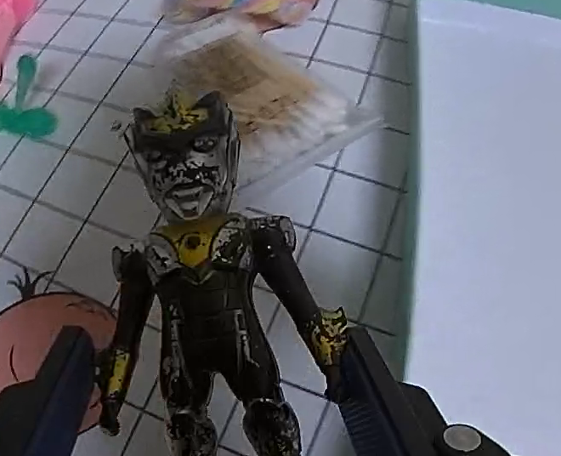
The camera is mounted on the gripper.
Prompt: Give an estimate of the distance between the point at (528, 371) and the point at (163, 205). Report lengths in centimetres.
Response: About 14.3 cm apart.

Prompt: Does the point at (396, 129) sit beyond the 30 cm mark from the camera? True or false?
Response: False

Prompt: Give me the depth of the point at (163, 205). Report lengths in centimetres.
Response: Roughly 11.6 cm from the viewpoint.

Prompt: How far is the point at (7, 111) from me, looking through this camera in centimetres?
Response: Looks like 22.1 cm.

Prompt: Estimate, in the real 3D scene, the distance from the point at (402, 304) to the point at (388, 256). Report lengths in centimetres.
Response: About 2.4 cm.

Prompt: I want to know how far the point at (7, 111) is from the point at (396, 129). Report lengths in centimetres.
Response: Straight line: 18.2 cm.

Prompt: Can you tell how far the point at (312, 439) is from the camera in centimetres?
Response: I'd estimate 16.8 cm.

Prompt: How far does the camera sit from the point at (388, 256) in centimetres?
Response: 19.8 cm.

